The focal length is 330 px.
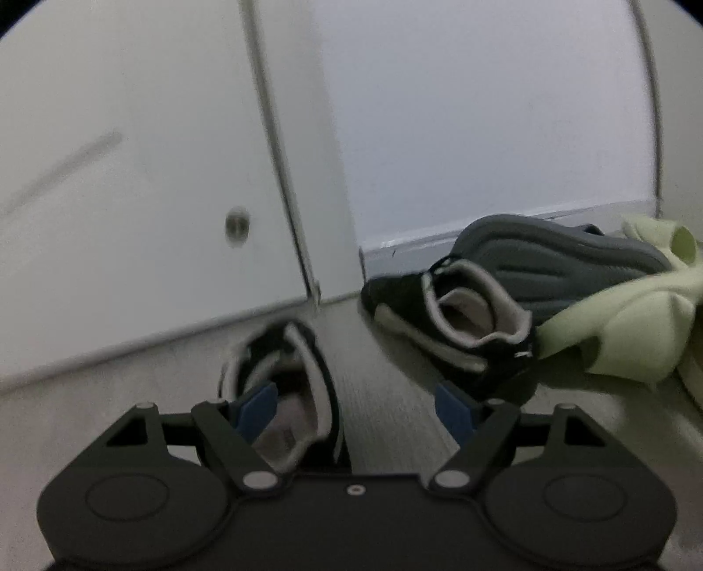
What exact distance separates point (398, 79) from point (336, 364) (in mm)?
348

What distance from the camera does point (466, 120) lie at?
371mm

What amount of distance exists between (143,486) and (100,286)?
0.461 metres

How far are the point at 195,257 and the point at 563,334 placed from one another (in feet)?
1.334

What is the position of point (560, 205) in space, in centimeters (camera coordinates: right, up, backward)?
(33.9, 16.8, -44.7)

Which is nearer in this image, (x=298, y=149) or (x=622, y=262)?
(x=622, y=262)

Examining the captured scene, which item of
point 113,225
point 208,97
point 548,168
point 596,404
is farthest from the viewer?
point 548,168

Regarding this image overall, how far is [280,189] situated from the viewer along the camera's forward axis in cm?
36.4

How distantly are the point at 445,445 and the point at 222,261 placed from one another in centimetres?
33.0

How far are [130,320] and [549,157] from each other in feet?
2.251

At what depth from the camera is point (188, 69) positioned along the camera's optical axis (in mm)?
266

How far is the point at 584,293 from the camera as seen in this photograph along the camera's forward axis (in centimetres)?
28.1

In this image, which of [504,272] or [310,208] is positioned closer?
[504,272]

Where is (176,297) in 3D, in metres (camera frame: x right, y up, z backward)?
(-0.243, 0.014, -0.404)

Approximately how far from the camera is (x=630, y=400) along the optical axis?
0.708 ft

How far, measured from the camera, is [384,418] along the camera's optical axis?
0.271 m

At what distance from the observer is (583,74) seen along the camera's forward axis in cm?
34.7

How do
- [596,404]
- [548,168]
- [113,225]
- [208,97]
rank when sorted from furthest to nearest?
[548,168] → [113,225] → [208,97] → [596,404]

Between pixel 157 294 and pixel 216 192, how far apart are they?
166mm

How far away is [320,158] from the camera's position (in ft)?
1.149

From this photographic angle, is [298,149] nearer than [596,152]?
Yes

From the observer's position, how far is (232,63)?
0.901ft

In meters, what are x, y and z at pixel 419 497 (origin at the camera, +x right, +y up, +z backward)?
(0.013, -0.037, -0.056)
